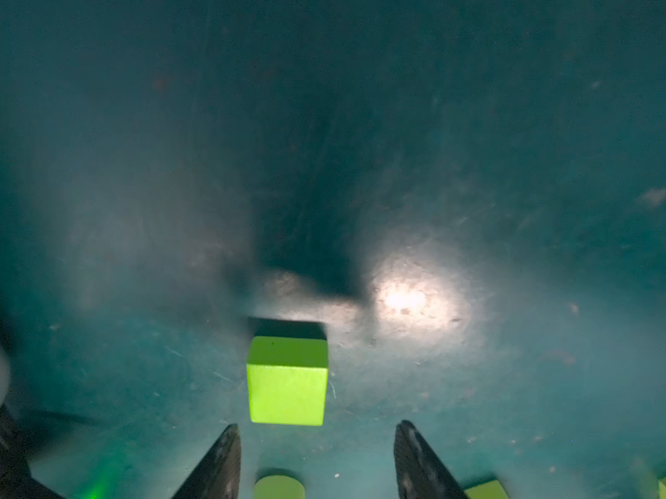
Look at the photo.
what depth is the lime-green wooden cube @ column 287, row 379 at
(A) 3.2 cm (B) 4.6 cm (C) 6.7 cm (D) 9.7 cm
(D) 9.7 cm

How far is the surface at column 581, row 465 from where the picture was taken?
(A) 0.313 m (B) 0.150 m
(B) 0.150 m

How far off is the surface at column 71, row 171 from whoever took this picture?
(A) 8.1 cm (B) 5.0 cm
(A) 8.1 cm

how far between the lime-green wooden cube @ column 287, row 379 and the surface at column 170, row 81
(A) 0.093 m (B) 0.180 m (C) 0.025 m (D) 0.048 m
(A) 0.093 m

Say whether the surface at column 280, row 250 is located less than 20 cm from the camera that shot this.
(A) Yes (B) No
(A) Yes

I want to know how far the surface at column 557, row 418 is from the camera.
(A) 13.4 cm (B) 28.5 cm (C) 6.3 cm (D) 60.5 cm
(A) 13.4 cm

